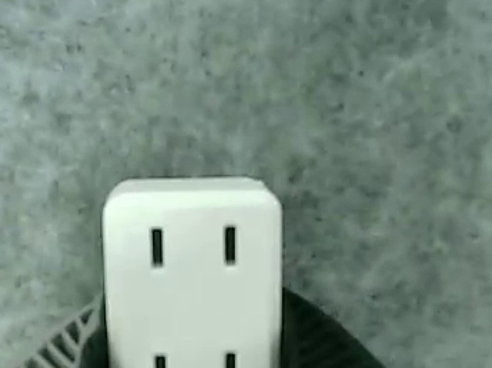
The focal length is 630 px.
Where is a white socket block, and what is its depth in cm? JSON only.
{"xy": [192, 245], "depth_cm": 9.4}
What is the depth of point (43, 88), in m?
0.103
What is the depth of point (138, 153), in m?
0.104
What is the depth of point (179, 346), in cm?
9.8
